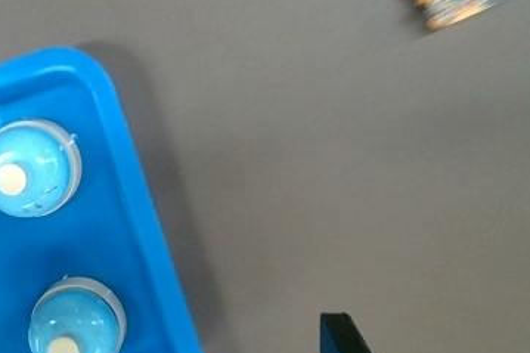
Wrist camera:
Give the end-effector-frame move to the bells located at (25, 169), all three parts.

8.6cm left; 0.8cm up; 18.1cm forward.

